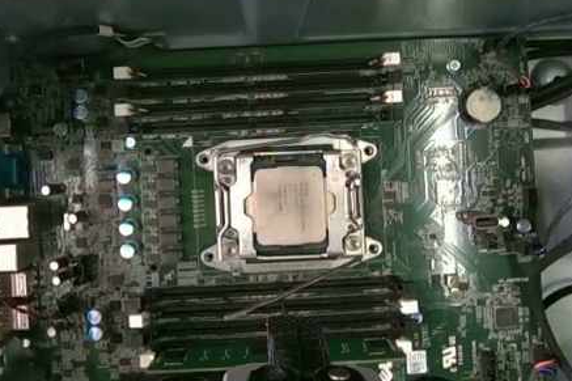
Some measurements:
would the round silver coin battery be more than 34 mm across
(yes/no) no
Distance between the round silver coin battery at (479, 105) and the green printed motherboard at (437, 210) please
Measure in millimetres. 64
From this vantage point, how far off is the cpu in millimetres? 289
